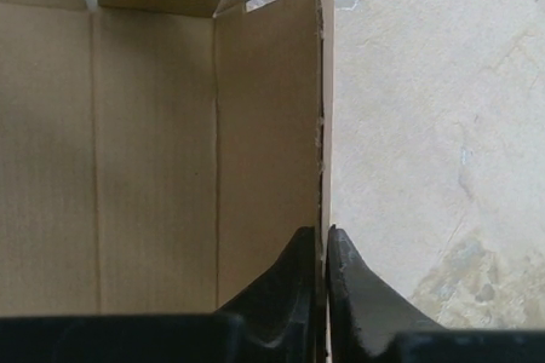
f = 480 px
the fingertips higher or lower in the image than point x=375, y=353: higher
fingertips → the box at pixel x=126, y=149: 99 mm
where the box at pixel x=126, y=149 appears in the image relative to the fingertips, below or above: above
